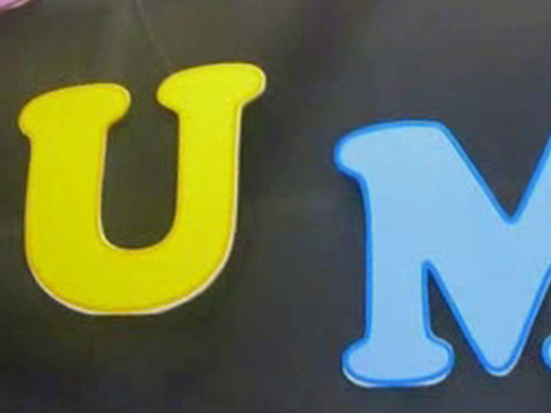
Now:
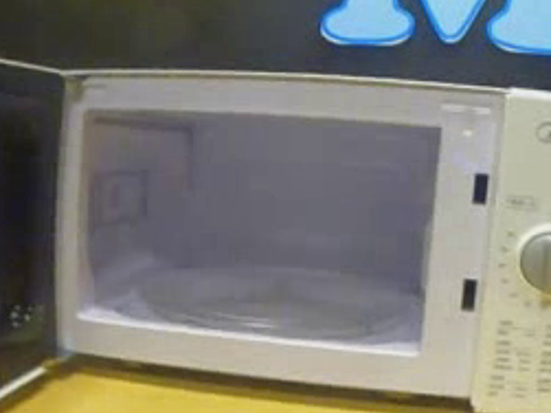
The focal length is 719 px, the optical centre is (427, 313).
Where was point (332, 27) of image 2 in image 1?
[356, 366]
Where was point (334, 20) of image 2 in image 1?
[357, 358]
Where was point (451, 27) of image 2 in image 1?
[498, 356]
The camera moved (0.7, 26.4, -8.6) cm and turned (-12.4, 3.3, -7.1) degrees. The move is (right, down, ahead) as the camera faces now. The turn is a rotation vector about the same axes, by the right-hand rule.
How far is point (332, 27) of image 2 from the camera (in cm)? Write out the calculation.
In image 1: (356, 366)
Lens distortion: too large to triangulate
Depth ≈ 74.7 cm
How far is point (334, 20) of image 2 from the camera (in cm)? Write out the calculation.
In image 1: (357, 358)
Lens distortion: too large to triangulate
Depth ≈ 74.6 cm
